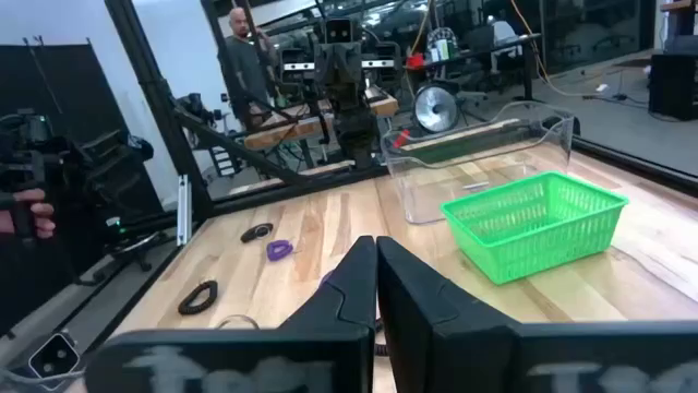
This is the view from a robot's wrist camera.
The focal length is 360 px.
[request] How far do the arm's fingertips sit from the dark keychain at (188, 310), in centimeters? Tell me briefly.
[reply] Approximately 42.4 centimeters.
[request] how far forward along the gripper's pointing direction is the green bin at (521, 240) relative to the finger tips
(Unit: centimeters) Tell me briefly.
[reply] 19.6 centimeters more.
[request] To get my fingers lined up with the green bin, which way and how far do I move sideways, in centimeters? Tell me briefly.
[reply] Maybe 15.1 centimeters right.
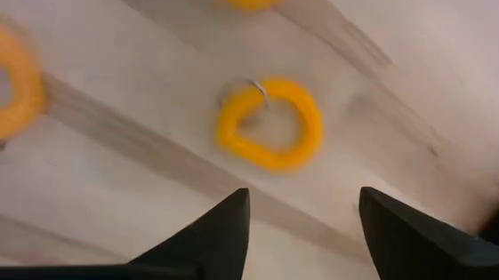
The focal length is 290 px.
[request] How far do the arm's fingertips sit from the orange keychain at (24, 108), in centimeters? Tell me briefly.
[reply] Approximately 13.5 centimeters.
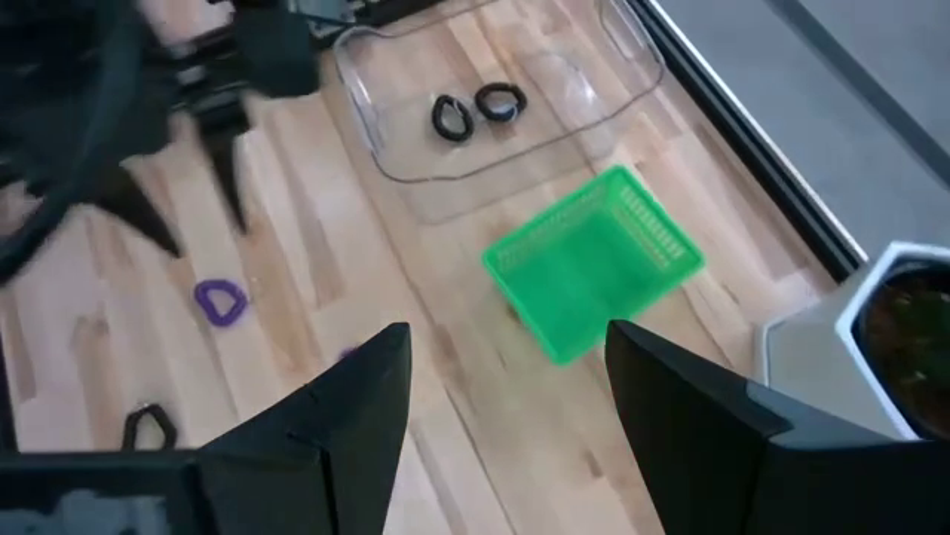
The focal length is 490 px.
[request] How far do the arm's fingertips sit from the purple spring keychain at (215, 284), in centimeters? Tell me briefly.
[reply] Approximately 43.9 centimeters.
